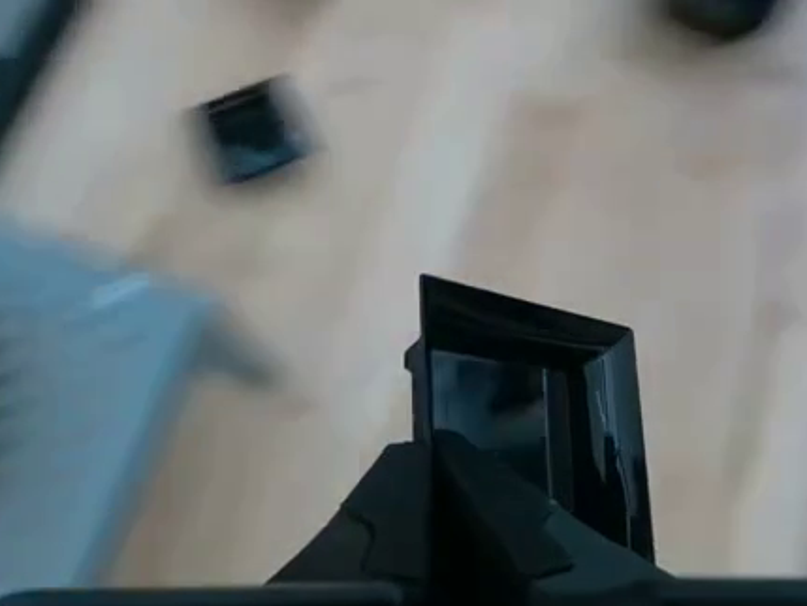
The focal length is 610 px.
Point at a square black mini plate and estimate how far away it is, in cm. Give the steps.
Position in the image: (256, 140)
Opposite edges: (214, 146), (294, 115)
Span in pixels = sqrt((294 - 214)^2 + (146 - 115)^2) = 86 px
Real span ≈ 5.6 cm
Distance from the camera = focal length * real span / span in pixels = 610 * 5.6 / 86 = 39.7 cm
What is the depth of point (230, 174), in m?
0.39
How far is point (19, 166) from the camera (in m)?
0.40
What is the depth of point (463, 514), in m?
0.08
